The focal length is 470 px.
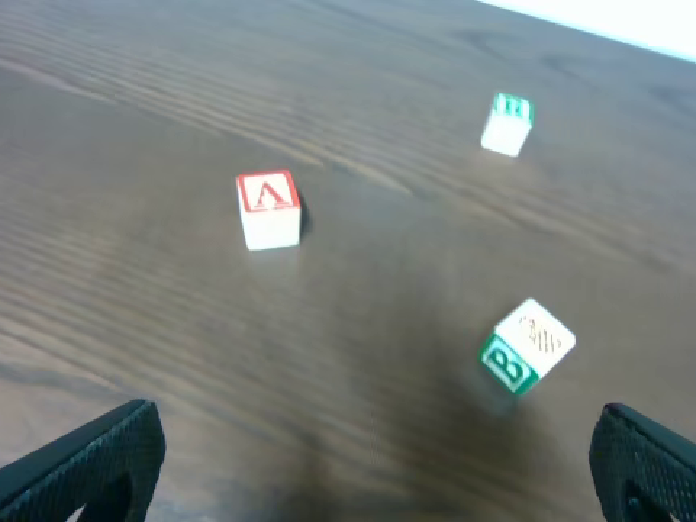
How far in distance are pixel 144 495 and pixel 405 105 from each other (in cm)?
34.8

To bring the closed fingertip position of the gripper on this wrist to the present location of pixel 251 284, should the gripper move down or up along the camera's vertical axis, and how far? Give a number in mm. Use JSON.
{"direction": "up", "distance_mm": 21}

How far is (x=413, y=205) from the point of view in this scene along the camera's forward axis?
312mm

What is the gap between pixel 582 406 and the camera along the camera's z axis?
236 millimetres

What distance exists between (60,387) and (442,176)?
257mm

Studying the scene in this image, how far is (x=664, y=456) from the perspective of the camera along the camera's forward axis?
0.229ft

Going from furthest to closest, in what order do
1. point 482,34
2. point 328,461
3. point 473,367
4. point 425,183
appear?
point 482,34
point 425,183
point 473,367
point 328,461

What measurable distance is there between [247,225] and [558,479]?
0.201 meters

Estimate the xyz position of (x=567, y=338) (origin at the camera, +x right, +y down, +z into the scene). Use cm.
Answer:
(10.8, 3.8, 22.5)

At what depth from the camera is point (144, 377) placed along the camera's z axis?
0.733 feet

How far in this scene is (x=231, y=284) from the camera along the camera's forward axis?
26.0 centimetres

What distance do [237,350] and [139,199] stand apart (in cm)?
12.0

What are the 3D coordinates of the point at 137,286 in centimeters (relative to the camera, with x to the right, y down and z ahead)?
(-11.0, 1.3, 25.3)

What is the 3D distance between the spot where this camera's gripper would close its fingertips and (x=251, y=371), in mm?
146

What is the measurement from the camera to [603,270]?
294 mm

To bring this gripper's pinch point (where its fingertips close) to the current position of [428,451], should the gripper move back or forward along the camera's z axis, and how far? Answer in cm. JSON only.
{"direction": "forward", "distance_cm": 12.0}

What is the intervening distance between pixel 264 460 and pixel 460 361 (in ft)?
0.355

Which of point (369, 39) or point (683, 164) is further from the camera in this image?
point (369, 39)

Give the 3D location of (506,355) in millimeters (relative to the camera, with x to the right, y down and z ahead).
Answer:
(78, 46, 225)

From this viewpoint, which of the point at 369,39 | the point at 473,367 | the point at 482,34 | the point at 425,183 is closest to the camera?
the point at 473,367

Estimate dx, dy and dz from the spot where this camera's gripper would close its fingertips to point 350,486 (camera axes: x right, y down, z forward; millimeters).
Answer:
(-3, 64, 108)

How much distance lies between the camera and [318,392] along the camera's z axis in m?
0.227

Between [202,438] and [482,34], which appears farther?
[482,34]

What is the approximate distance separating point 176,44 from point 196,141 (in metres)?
0.129

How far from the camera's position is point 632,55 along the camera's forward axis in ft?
1.603

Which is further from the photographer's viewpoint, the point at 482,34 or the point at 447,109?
the point at 482,34

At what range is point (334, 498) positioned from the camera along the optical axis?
20.0cm
